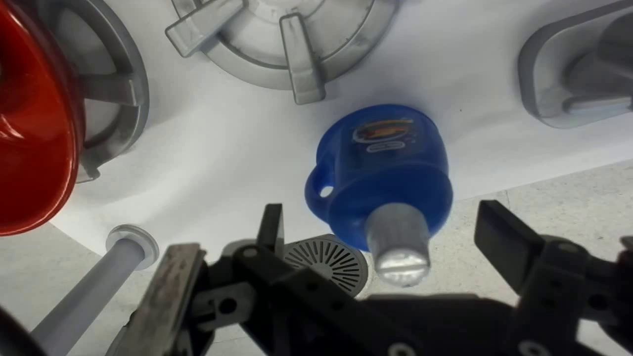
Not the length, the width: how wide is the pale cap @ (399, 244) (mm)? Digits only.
22
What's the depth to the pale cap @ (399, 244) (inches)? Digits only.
4.8
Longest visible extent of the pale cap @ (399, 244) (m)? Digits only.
0.031
